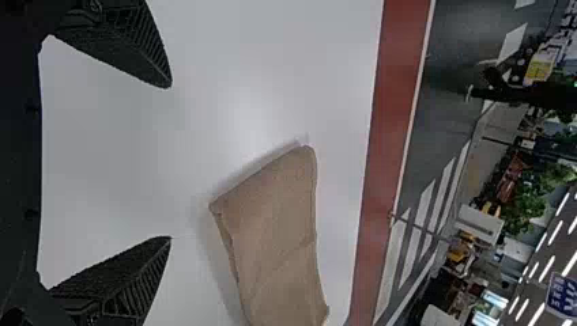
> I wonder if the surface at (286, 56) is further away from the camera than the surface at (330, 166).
no
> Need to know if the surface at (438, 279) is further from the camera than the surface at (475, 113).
yes
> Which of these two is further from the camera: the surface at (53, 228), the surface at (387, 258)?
the surface at (387, 258)
